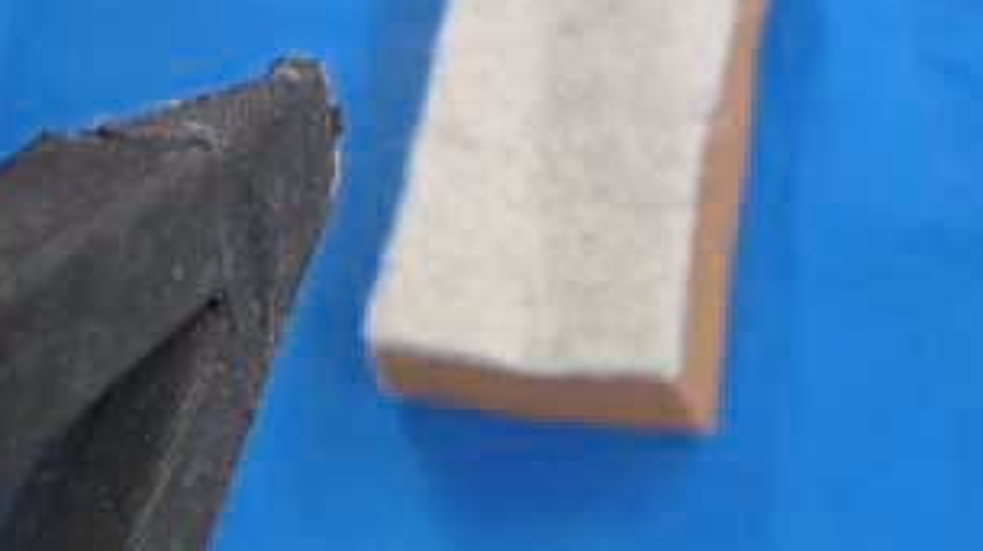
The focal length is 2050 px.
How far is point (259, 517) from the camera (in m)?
0.357
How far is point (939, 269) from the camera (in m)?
0.362
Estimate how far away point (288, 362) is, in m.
0.369
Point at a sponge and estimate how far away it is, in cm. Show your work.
Pixel: (575, 120)
Endpoints: (425, 101), (744, 141)
Size in pixels = √((744 - 425)² + (141 - 101)²) = 321 px
Real size ≈ 5.7 cm
Depth = focal length · real size / size in pixels = 2050 · 5.7 / 321 = 36.4 cm
